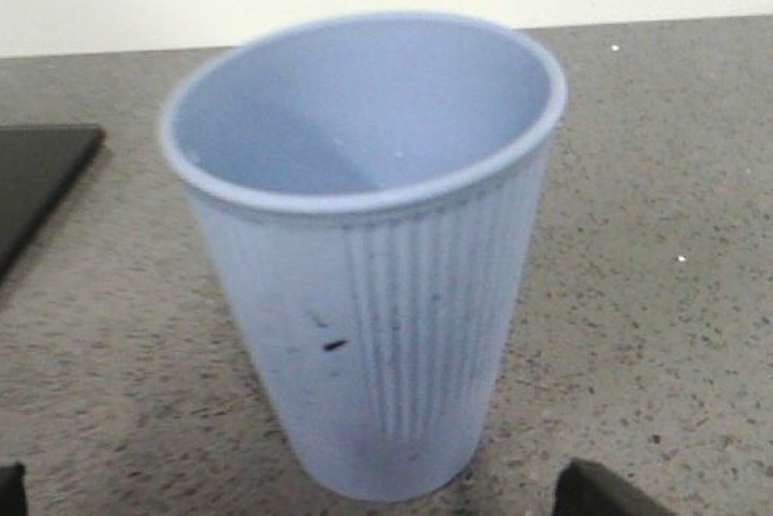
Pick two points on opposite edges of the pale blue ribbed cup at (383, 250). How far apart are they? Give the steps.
Real size ≈ 7.2 cm
Opposite edges: (190, 202), (518, 284)
Size in pixels = √((518 - 190)² + (284 - 202)²) = 338 px
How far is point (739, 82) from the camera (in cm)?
34.7
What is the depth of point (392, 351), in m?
0.16
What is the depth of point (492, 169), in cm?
13.2
